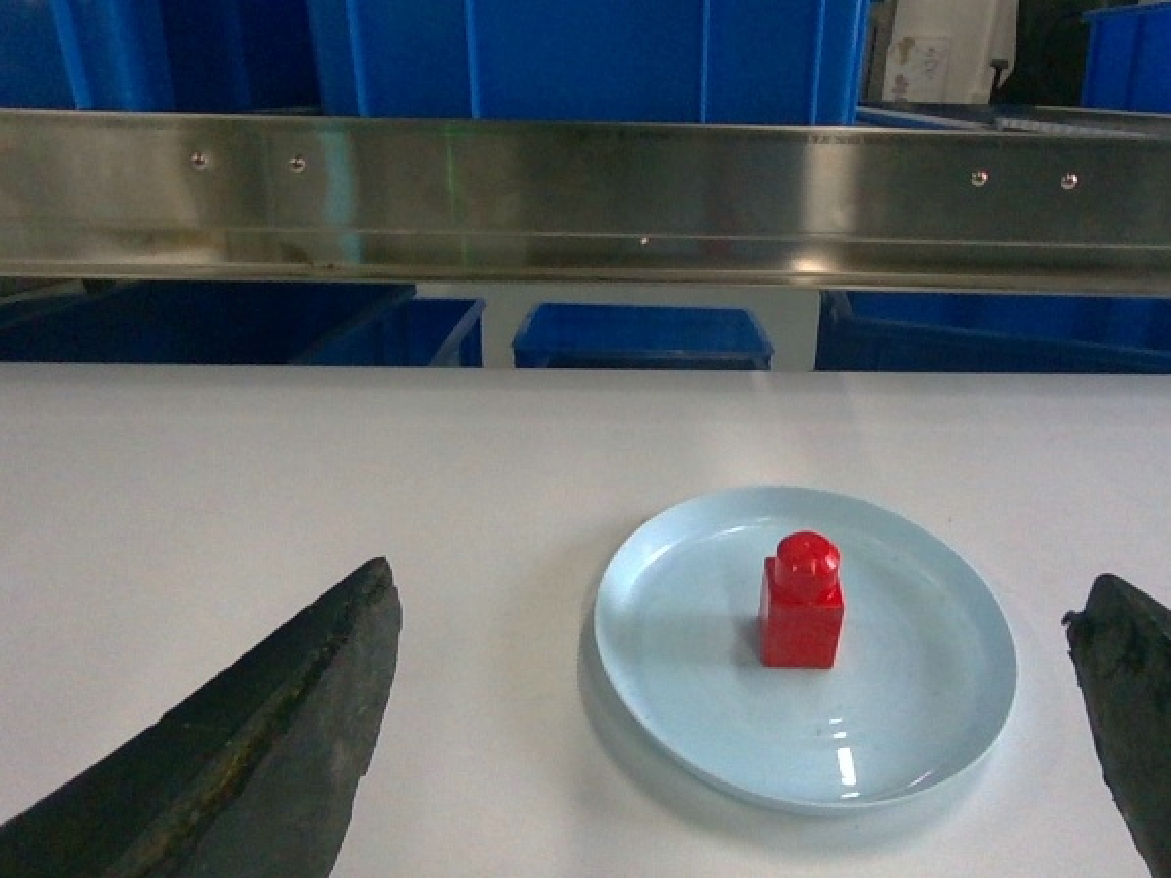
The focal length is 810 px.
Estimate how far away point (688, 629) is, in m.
0.369
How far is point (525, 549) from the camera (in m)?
0.417
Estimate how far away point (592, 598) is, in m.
0.387
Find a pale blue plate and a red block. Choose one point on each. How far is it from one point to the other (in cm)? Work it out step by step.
Pale blue plate: at (671, 685), depth ≈ 34.2 cm
Red block: at (799, 602), depth ≈ 33.5 cm
Gap across the image ≈ 6.5 cm
Depth gap = 34.2 − 33.5 = 0.7 cm
Straight-line distance = √(gap across the image² + depth gap²) = √(6.5² + 0.7²) = 6.5 cm
